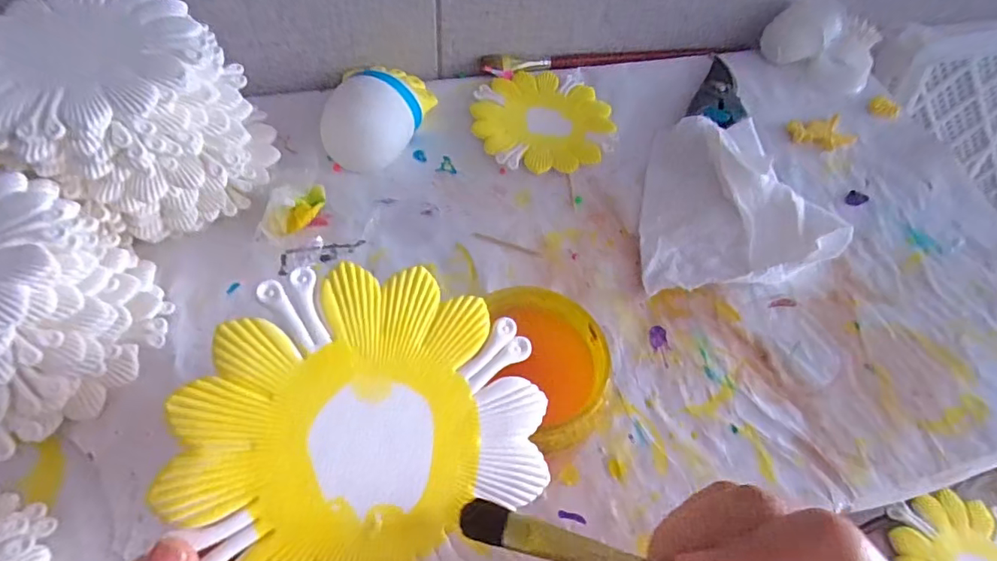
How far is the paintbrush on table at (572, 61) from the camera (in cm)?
51.0
